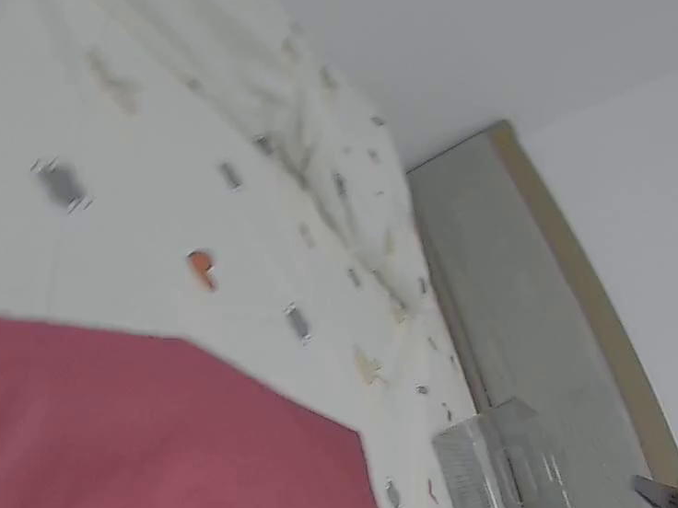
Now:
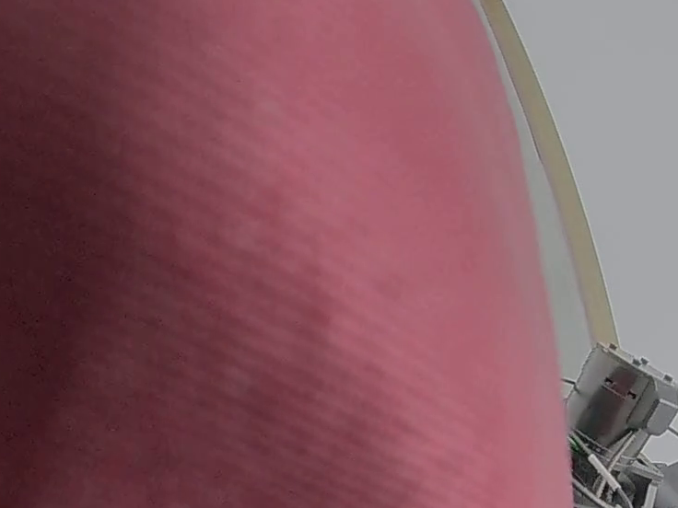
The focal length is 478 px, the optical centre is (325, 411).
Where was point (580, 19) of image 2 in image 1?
[589, 146]
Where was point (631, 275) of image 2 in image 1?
[677, 371]
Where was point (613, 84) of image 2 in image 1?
[629, 197]
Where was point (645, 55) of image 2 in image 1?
[653, 161]
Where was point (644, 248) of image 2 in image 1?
out of view
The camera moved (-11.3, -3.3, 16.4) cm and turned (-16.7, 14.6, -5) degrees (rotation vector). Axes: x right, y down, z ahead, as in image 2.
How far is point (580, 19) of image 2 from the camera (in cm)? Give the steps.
Match in image 1: (589, 146)
Lens distortion: too large to triangulate
Estimated depth ≈ 102.7 cm
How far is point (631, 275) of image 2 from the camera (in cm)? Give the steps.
Match in image 1: (677, 371)
Lens distortion: too large to triangulate
Estimated depth ≈ 103.4 cm
